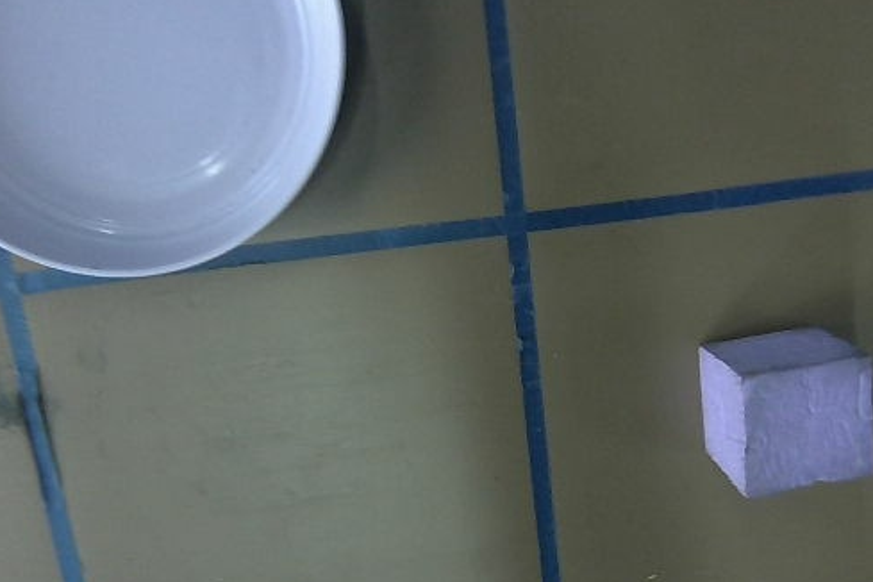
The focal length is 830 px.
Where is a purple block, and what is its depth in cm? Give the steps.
Pixel: (788, 395)
Edge pixels: (704, 424), (872, 398)
Size in pixels = √((872 - 704)² + (424 - 398)²) = 170 px
Actual size ≈ 8.0 cm
Distance from the camera = focal length × actual size / size in pixels = 830 × 8.0 / 170 = 39.1 cm
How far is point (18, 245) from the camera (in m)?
0.357
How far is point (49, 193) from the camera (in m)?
0.371
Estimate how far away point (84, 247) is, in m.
0.366
